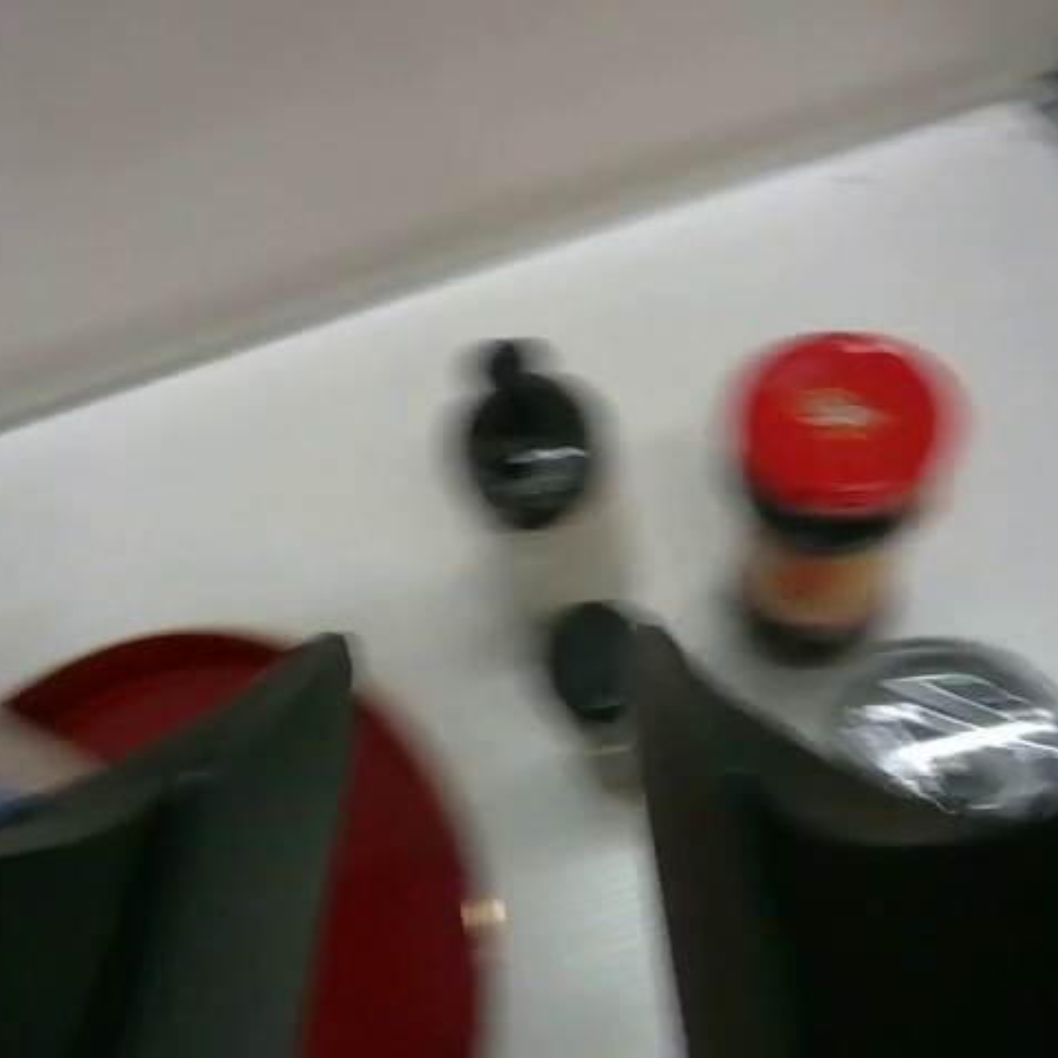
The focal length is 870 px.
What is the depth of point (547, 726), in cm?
36.7
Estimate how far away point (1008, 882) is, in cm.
5.2
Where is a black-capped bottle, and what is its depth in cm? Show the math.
Position in the image: (536, 430)
Edge pixels: (479, 495), (608, 452)
Size in pixels = sqrt((608 - 479)^2 + (495 - 452)^2) = 136 px
Physical size ≈ 5.1 cm
Depth = focal length * physical size / size in pixels = 870 * 5.1 / 136 = 32.6 cm
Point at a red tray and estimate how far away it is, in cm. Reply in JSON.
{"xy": [393, 964], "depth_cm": 32.5}
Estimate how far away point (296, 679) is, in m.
0.133
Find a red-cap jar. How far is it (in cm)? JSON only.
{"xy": [845, 417], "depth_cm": 25.1}
